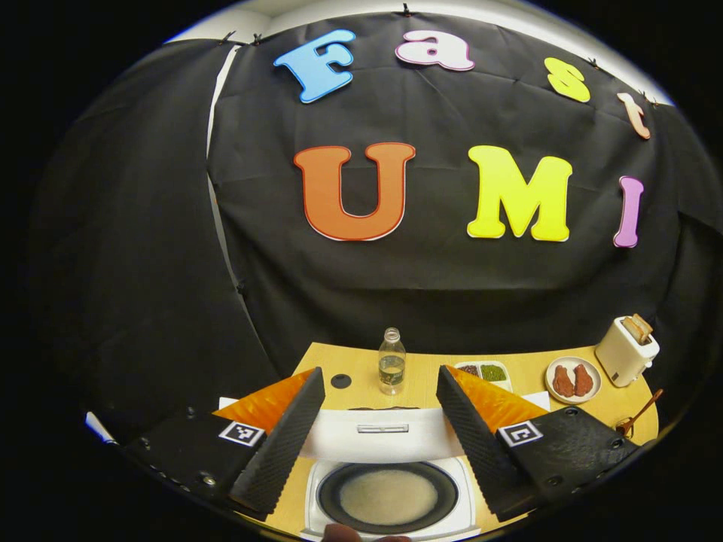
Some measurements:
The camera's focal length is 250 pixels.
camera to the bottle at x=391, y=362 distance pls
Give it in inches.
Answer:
approximately 18 inches
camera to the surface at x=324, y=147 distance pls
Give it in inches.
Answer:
approximately 22 inches
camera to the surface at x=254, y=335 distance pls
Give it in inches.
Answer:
approximately 31 inches
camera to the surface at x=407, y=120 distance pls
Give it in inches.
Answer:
approximately 20 inches
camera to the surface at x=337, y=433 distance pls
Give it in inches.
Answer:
approximately 4 inches
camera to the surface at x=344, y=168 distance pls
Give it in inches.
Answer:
approximately 23 inches
